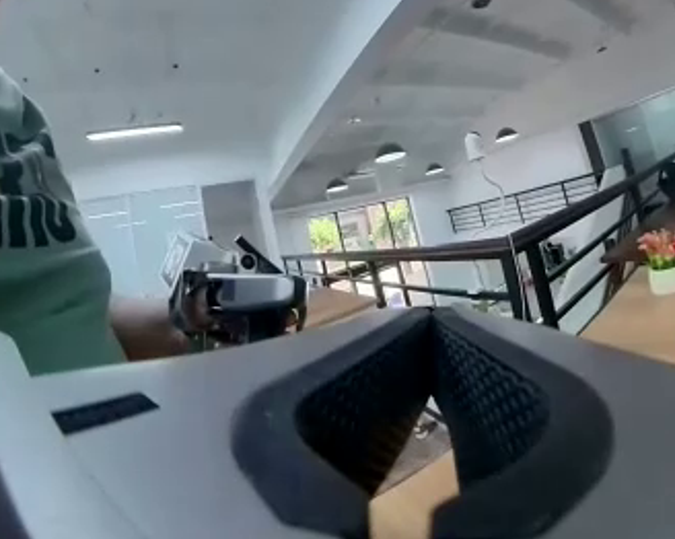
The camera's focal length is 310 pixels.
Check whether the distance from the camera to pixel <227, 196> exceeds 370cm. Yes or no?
yes

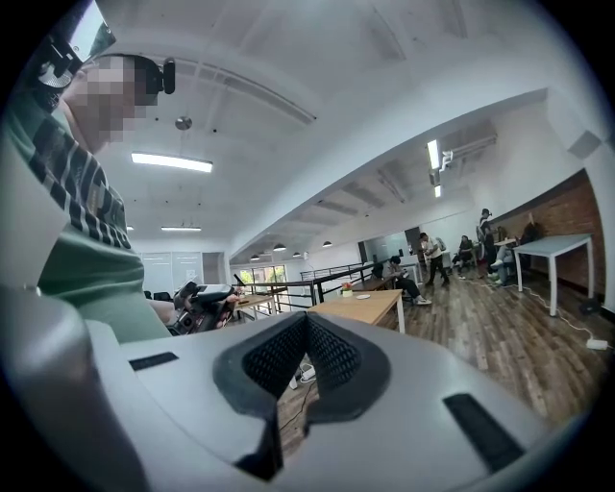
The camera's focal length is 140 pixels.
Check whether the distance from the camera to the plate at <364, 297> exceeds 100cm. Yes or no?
yes

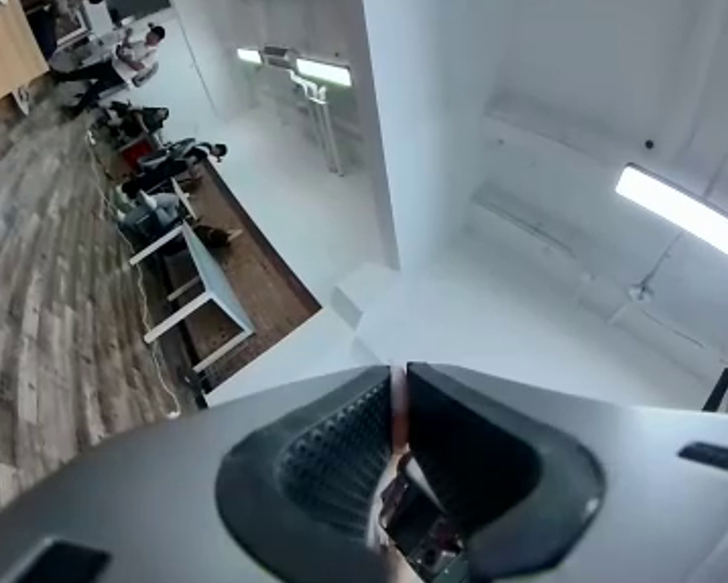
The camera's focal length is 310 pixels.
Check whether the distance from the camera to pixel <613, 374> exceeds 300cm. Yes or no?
no

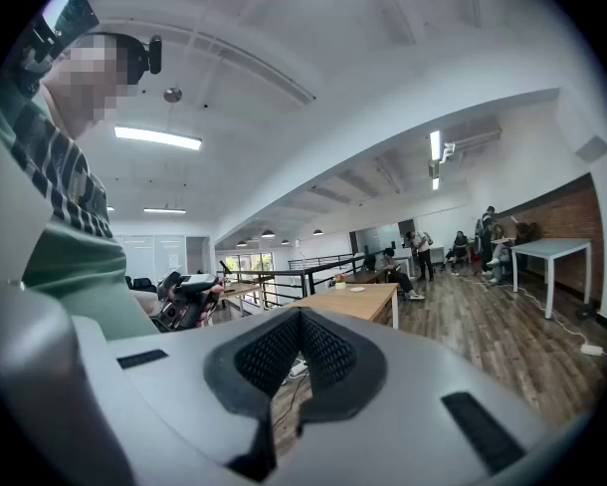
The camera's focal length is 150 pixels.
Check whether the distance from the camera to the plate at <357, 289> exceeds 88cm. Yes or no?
yes

